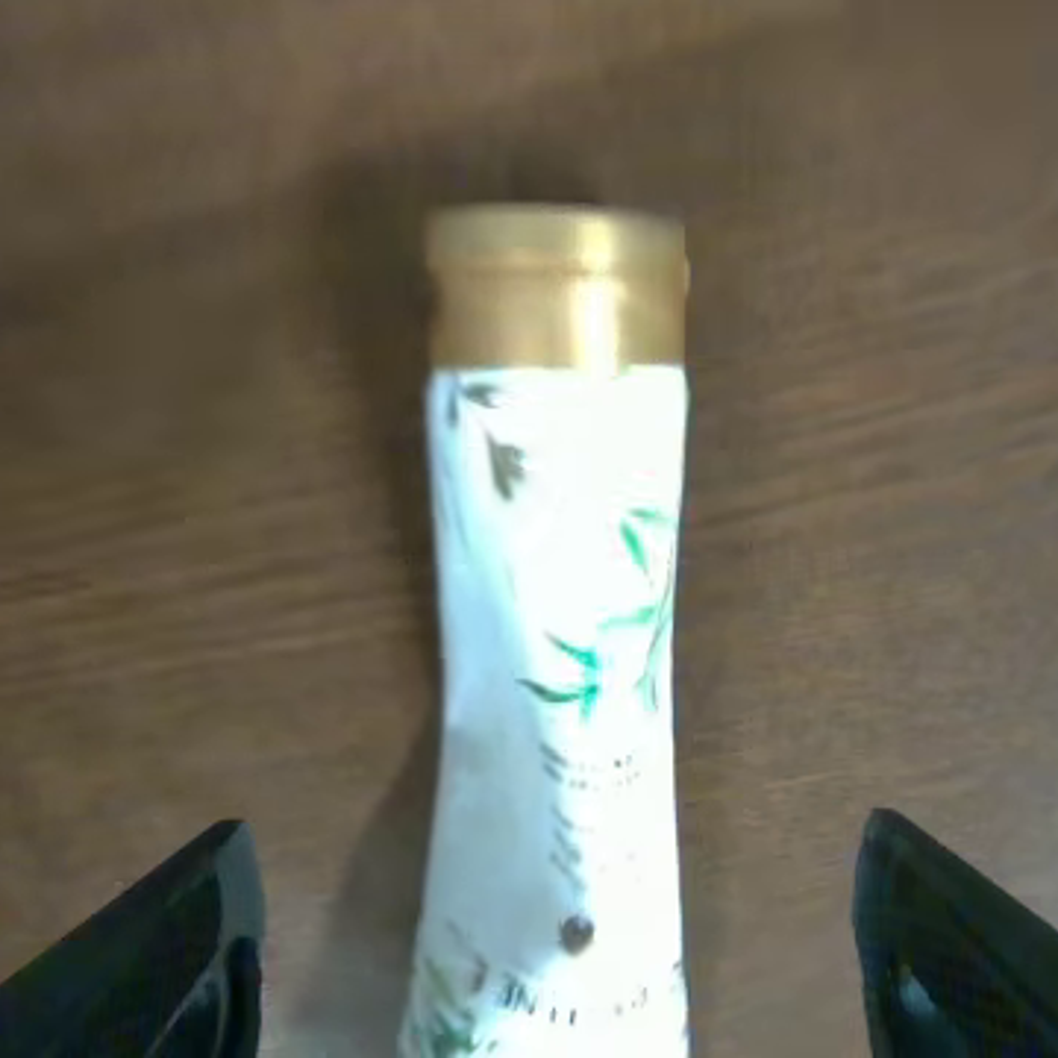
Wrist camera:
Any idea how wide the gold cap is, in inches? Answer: 1.1 in
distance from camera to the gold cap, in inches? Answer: 6.2 in
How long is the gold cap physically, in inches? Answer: 1.8 in
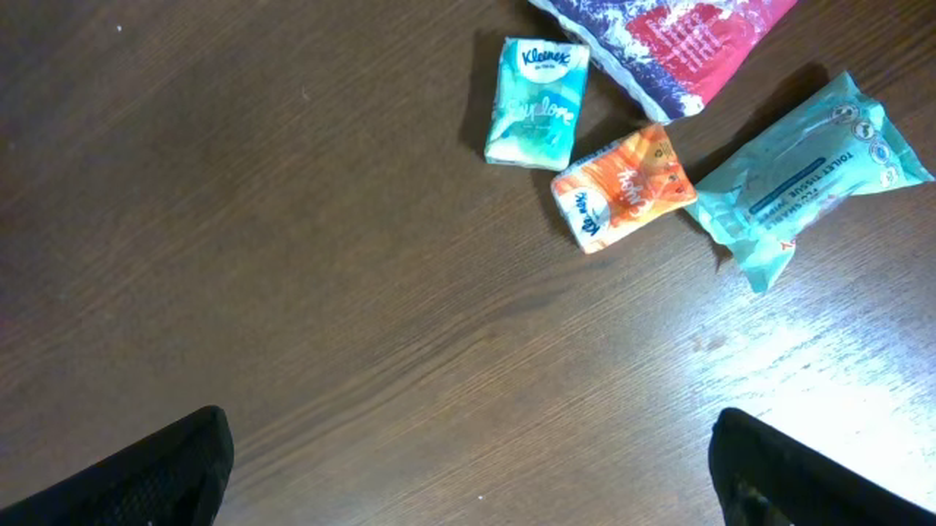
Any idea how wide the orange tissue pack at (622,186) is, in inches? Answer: 2.0 in
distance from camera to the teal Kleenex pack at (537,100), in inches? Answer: 11.3 in
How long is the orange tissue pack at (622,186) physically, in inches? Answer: 2.9 in
